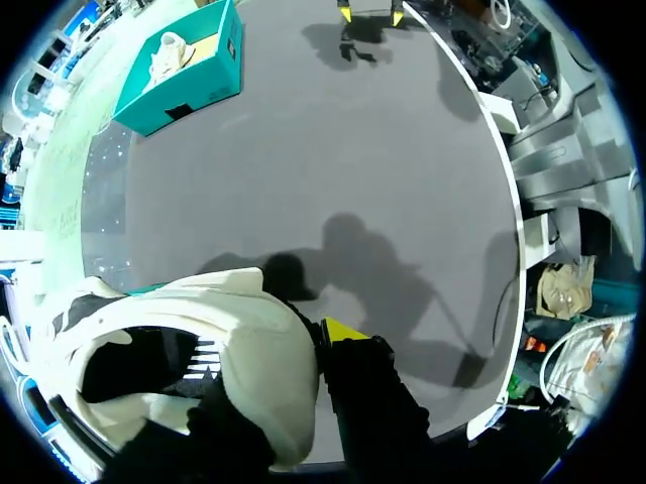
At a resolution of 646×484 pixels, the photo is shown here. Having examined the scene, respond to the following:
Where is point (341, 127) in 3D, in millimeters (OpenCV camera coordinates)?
(49, -221, 372)

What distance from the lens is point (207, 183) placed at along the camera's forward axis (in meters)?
0.381

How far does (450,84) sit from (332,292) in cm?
60.4

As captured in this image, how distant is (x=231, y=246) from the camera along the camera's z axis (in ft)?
1.243

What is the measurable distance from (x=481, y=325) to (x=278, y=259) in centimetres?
48.7

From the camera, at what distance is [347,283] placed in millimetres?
372

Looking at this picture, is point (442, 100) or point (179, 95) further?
point (442, 100)

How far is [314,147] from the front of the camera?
1.227ft

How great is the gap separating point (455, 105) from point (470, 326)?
0.529m

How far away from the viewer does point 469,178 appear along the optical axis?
1.189 ft

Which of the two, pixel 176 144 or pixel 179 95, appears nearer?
pixel 179 95

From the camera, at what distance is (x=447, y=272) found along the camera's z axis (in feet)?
1.196

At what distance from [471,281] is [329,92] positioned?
50.5 cm

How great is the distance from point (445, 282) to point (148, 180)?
0.703m

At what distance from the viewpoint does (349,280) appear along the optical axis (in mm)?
372

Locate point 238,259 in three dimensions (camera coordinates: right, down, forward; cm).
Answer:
(-14.4, 3.4, 37.9)

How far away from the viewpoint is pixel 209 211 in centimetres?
38.0

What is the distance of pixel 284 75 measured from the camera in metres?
0.376

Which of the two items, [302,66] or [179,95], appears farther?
[302,66]

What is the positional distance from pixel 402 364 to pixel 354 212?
33.0 centimetres

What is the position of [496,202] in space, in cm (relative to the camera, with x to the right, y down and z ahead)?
(41.9, -9.1, 36.0)
